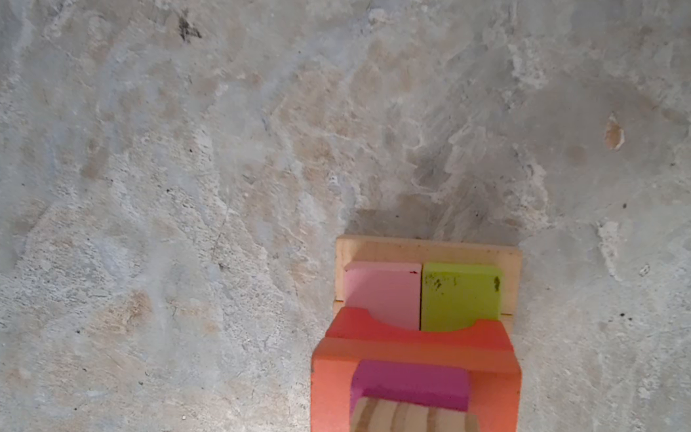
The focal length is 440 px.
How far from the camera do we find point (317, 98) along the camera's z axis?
19.4 centimetres

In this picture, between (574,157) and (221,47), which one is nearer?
(574,157)

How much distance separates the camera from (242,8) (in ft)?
0.648

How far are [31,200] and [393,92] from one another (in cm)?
16.8

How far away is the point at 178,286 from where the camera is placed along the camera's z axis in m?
0.214

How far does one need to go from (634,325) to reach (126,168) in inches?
9.08

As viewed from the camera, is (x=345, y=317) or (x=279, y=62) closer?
(x=345, y=317)

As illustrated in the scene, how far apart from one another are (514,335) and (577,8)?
124 mm

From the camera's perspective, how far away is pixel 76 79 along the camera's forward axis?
0.215 m

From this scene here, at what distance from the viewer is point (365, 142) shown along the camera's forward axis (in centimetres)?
19.1

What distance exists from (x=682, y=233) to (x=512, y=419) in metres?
0.117

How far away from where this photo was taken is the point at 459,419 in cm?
9.5

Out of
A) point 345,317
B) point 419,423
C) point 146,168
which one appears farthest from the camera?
point 146,168

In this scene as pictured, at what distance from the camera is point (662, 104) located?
165 millimetres

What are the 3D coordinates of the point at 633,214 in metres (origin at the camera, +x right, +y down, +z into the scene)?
(0.119, -0.001, 0.169)

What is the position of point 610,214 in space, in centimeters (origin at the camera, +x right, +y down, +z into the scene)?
(11.0, 0.0, 17.1)

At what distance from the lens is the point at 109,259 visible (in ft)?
0.720

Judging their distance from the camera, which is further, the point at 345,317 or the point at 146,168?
the point at 146,168

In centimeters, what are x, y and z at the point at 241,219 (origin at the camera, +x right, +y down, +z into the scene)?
(-4.4, 0.4, 20.5)

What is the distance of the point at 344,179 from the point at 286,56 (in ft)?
0.166

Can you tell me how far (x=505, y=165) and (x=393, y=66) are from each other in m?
0.059

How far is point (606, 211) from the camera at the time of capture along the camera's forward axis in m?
0.172

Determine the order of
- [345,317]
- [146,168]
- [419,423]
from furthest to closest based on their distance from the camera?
[146,168]
[345,317]
[419,423]
